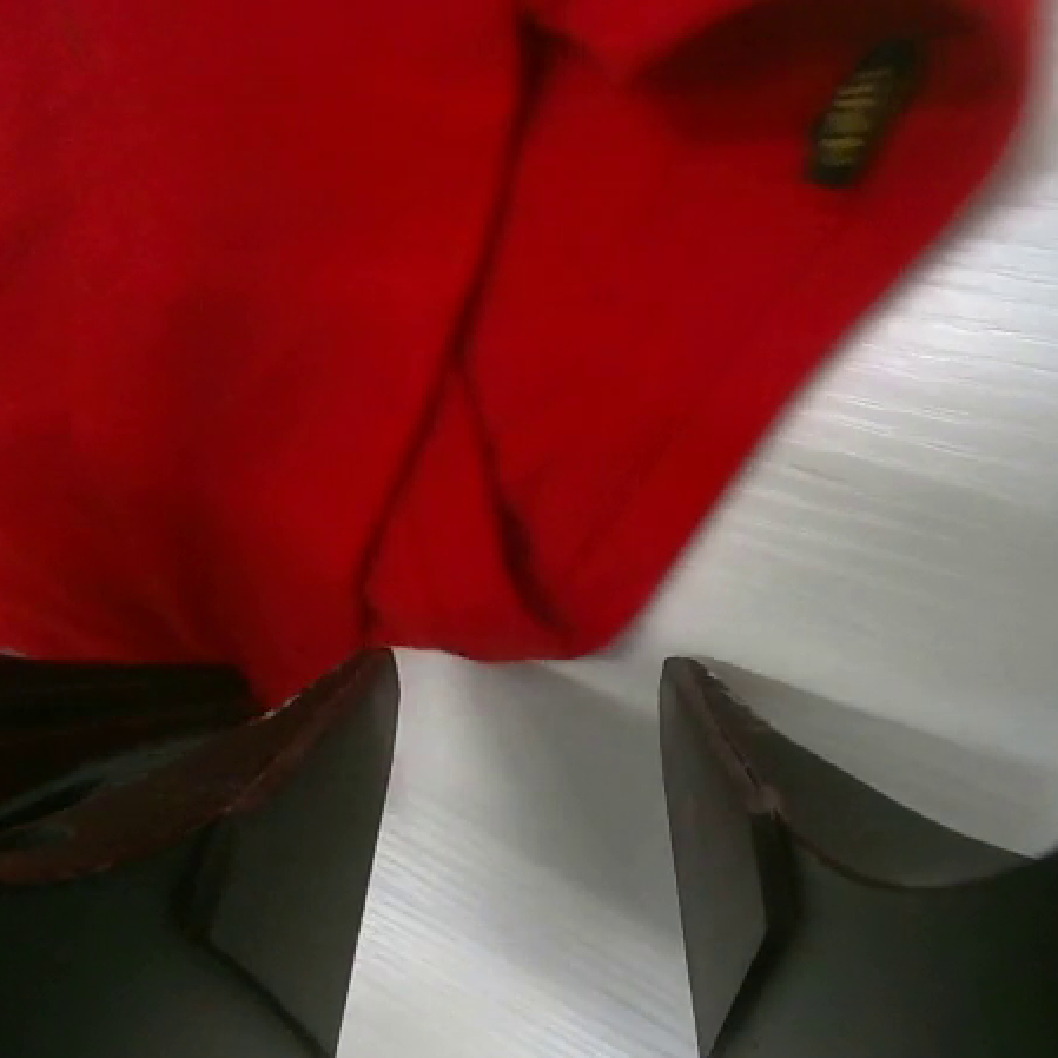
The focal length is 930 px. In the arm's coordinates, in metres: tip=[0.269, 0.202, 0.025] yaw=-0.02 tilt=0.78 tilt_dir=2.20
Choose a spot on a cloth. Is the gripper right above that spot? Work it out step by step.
Cloth: pixel (272, 340)
Where the gripper would land: (566, 656)
Error right in the image ~ -0.064 m
Error up in the image ~ 0.052 m
Image right, in the arm's axes = (cos(yaw), sin(yaw)) = (cos(-0.02), sin(-0.02)) = (1.000, -0.020)
Image up, in the arm's axes = (-sin(yaw), cos(yaw)) = (0.020, 1.000)
Move = error right * image right + error up * image up = -0.064 * (1.000, -0.020) + 0.052 * (0.020, 1.000) = (-0.063, 0.053) m
New position = tip + move = (0.269, 0.202) + (-0.063, 0.053) = (0.206, 0.255) m
Length of the move = sqrt((-0.063)**2 + 0.053**2) = 0.082 m
Lined up (within 0.02 m)? 0.082 >= 0.02, so no
